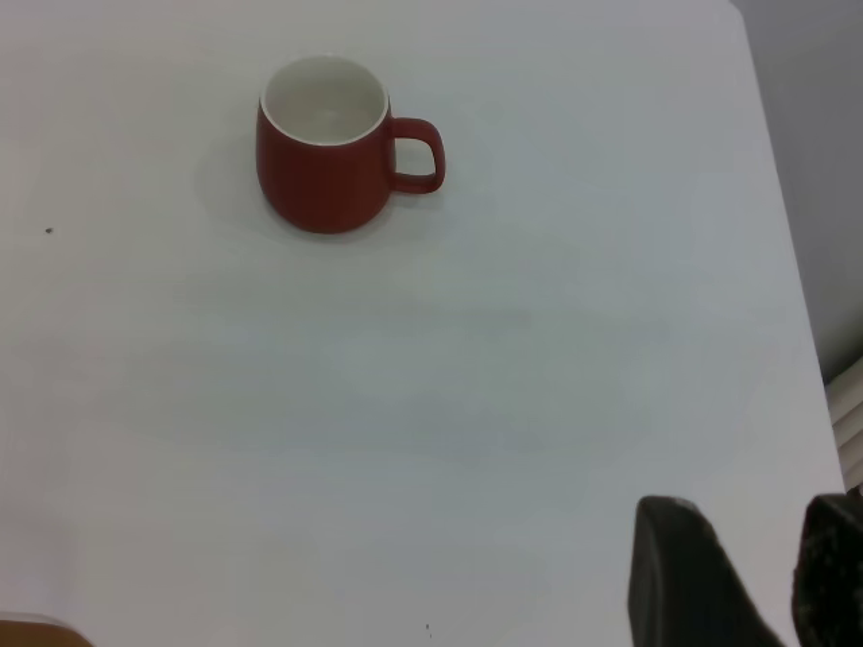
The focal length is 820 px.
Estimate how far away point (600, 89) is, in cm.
65.5
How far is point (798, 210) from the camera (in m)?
0.921
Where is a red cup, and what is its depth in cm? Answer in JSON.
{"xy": [325, 169], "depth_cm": 50.1}
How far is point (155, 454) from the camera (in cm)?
47.7
